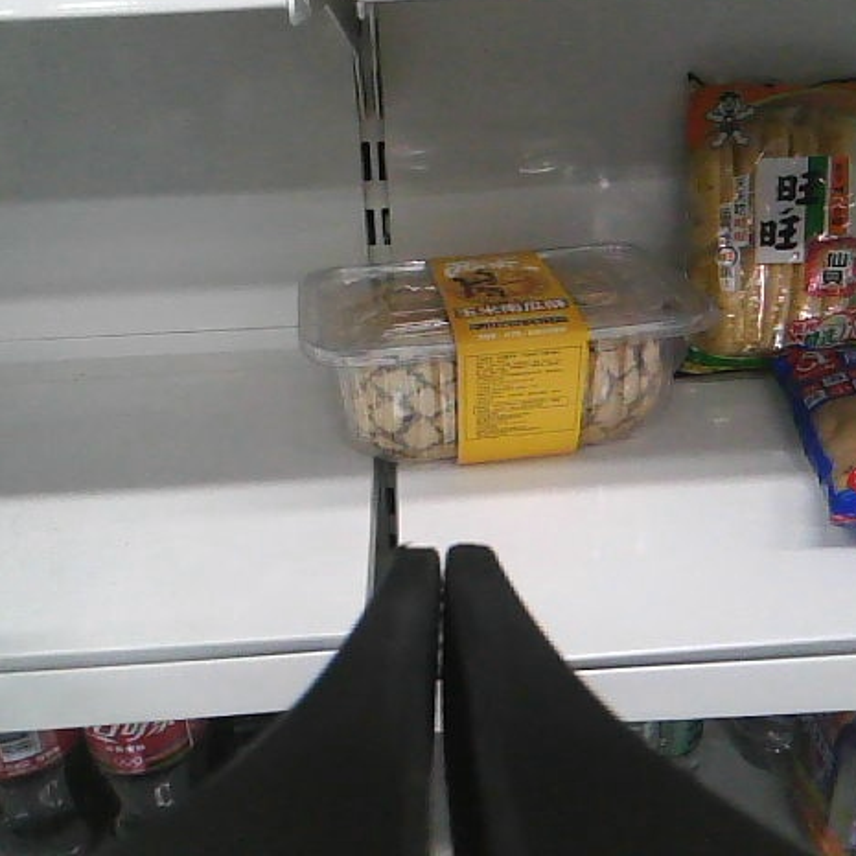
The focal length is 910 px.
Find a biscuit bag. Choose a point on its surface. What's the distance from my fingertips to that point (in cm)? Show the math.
Where the fingertips would meet: pixel (437, 609), depth ~ 12.0 cm
Biscuit bag: pixel (774, 240), depth ~ 62.0 cm
Ahead = object depth - fingertip depth = 62.0 - 12.0 = 50.0 cm
Right of the fingertips ~ 22.8 cm
Down from the fingertips ~ -12.7 cm
Straight-line distance = sqrt(ahead**2 + right**2 + down**2) = sqrt(50.0**2 + 22.8**2 + (-12.7)**2) = 56.4 cm
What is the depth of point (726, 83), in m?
0.62
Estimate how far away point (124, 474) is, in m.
0.56
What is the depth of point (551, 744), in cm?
7.3
